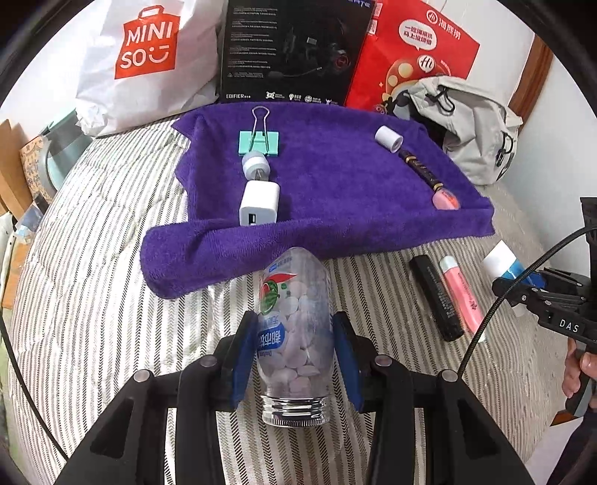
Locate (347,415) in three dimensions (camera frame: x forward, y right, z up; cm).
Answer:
(11.4, 3.2, -9.6)

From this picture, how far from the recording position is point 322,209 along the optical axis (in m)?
0.194

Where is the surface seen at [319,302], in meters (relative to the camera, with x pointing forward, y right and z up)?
(0.101, 0.011, -0.020)

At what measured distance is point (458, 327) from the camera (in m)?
0.145

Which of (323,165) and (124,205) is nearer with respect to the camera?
(124,205)

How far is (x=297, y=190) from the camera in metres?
0.201

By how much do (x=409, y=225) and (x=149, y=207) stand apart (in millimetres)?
225

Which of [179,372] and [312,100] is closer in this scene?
[179,372]

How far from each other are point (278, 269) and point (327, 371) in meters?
0.051

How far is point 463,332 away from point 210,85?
44.3 centimetres

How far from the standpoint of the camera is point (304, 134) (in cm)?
26.1

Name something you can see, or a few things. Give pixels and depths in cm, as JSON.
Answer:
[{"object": "purple towel", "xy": [336, 179], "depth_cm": 21.9}]

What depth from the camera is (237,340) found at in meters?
0.090

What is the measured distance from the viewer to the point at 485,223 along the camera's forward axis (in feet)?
0.689

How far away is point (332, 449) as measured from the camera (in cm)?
10.1

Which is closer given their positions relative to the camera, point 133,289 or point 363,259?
point 133,289

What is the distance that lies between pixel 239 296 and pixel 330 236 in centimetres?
7.1

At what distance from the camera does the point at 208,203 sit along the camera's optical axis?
14.8cm
